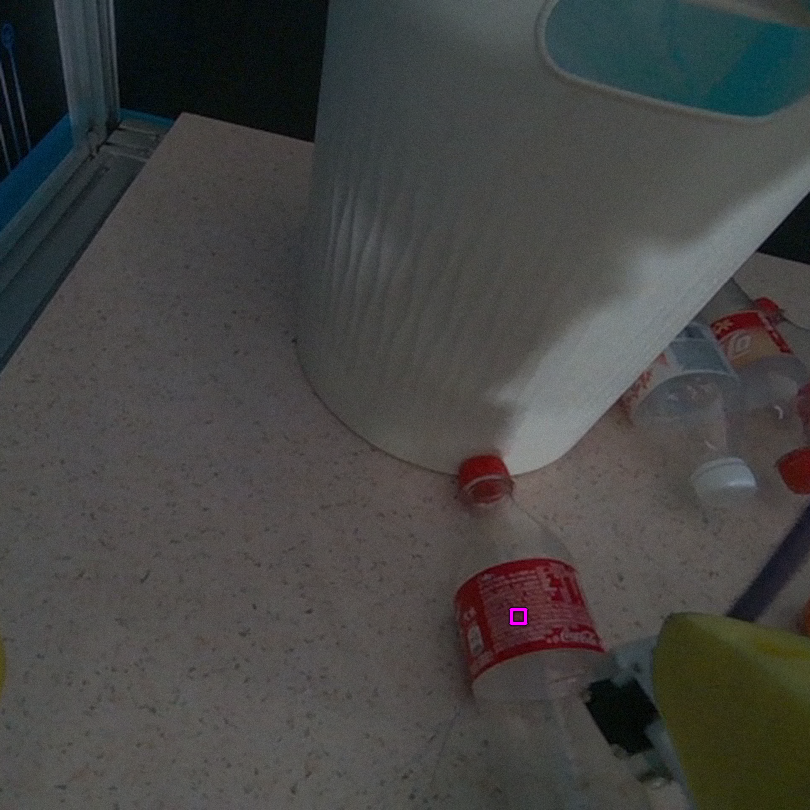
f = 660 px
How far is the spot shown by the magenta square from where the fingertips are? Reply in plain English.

The spot shown by the magenta square is 231 millimetres away.

